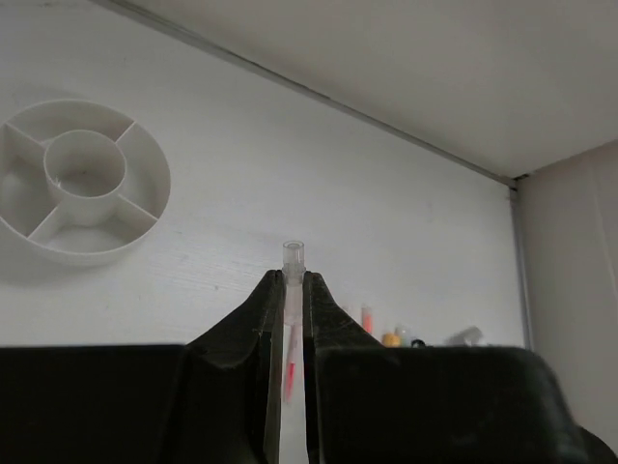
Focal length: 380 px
The camera is separated from the point at [379, 96] by 64.7 cm.
The camera is separated from the point at [484, 246] by 77.0 cm.
The camera is separated from the point at [539, 66] by 55.4 cm.
The camera is separated from the point at [96, 321] by 39.5 cm.
The camera is separated from the point at [160, 110] by 48.6 cm.
The camera is separated from the point at [431, 244] by 68.9 cm.
